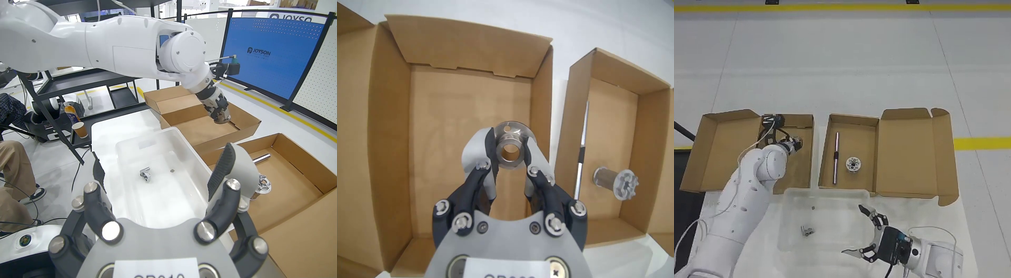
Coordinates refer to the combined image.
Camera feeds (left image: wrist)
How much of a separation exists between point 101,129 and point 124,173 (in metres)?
0.275

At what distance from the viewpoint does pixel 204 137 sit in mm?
471

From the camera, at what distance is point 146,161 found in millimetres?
410

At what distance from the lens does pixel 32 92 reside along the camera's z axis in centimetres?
57.5

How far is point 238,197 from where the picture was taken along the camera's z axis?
0.070 metres

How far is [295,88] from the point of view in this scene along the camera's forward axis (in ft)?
4.644

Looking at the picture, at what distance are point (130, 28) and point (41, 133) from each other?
62.89 inches

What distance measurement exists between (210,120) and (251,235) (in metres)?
0.520

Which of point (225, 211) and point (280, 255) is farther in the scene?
point (280, 255)

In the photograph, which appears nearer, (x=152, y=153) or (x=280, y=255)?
(x=280, y=255)

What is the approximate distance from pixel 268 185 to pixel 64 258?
1.218 feet

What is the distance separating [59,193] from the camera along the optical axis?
3.120ft

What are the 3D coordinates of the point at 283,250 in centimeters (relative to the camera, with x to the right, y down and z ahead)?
(19.2, 18.2, 17.8)

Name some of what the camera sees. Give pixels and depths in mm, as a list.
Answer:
- small angular metal bracket (146, 174): 370 mm
- glossy white plastic tray (158, 153): 433 mm

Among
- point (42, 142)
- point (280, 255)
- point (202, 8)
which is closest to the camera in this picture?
point (280, 255)

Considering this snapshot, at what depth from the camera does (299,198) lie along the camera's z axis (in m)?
0.295

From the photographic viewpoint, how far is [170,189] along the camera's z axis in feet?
1.114

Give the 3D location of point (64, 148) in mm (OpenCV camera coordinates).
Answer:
(-1044, 120, 1305)
